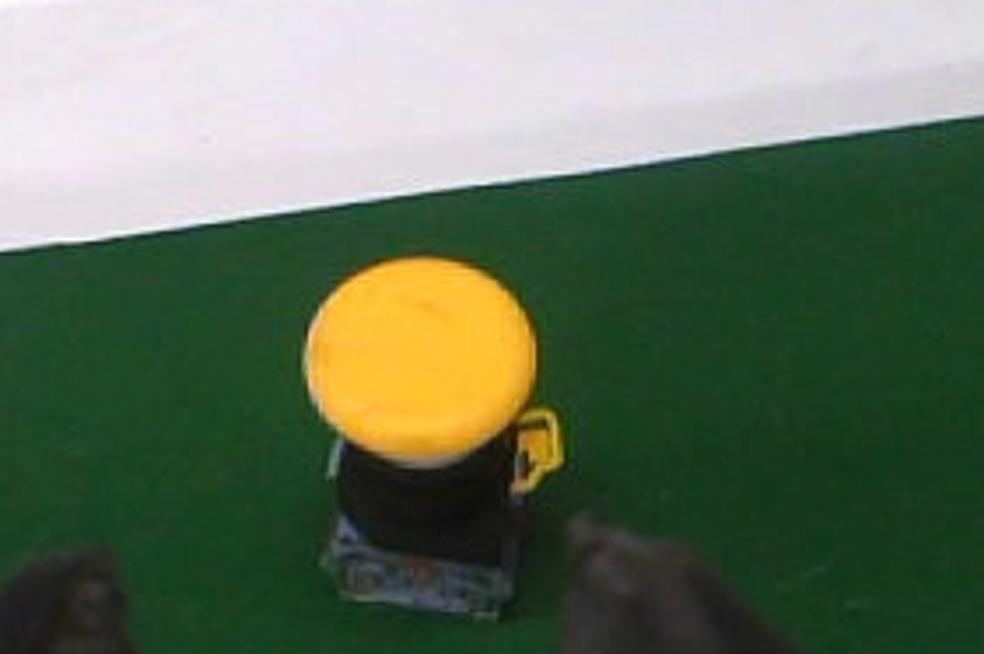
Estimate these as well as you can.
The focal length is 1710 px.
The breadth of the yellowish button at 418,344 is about 3.9 cm.
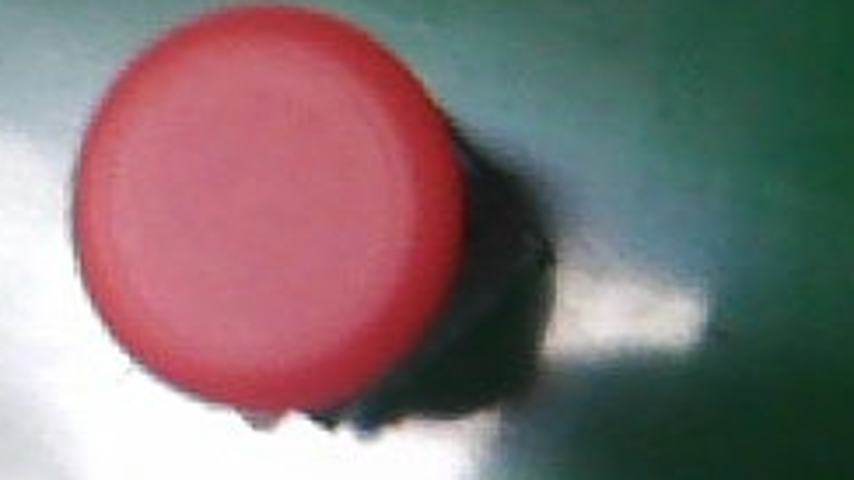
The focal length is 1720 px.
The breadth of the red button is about 3.3 cm.
